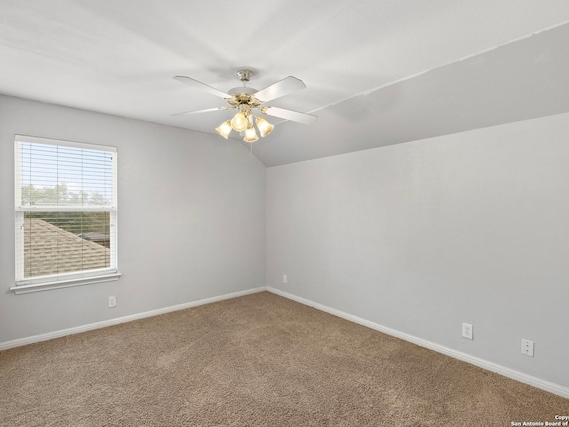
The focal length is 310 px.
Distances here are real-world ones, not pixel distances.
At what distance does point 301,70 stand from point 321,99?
2.11 feet

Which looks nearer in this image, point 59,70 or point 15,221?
point 59,70

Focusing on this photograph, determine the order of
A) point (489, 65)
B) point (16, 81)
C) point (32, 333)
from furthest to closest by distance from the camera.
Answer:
point (32, 333) > point (16, 81) > point (489, 65)

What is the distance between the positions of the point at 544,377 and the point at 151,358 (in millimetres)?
3120

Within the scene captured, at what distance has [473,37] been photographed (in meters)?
1.88

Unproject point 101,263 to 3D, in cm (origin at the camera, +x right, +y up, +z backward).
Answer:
(-204, -56, -344)

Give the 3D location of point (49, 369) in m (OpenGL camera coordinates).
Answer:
(-1.94, -1.28, -2.53)

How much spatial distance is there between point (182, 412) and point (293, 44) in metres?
2.48

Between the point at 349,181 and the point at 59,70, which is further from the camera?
the point at 349,181

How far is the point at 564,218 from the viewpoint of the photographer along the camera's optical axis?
2.26 metres

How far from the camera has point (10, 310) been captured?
113 inches

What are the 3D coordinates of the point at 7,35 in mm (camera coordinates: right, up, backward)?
(-1697, 1089, -1873)

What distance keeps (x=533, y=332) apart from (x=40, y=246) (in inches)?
172

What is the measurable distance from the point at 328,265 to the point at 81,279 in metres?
2.82

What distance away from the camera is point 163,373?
8.20ft

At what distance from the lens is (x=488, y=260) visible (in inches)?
104

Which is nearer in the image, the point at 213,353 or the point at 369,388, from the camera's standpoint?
the point at 369,388

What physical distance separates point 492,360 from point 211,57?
126 inches

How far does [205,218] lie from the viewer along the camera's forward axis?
13.9ft

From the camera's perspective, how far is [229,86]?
2616 mm

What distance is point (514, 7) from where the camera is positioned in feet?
5.24

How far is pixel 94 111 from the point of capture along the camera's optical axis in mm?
3299

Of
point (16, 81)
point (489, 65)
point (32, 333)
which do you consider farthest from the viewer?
point (32, 333)
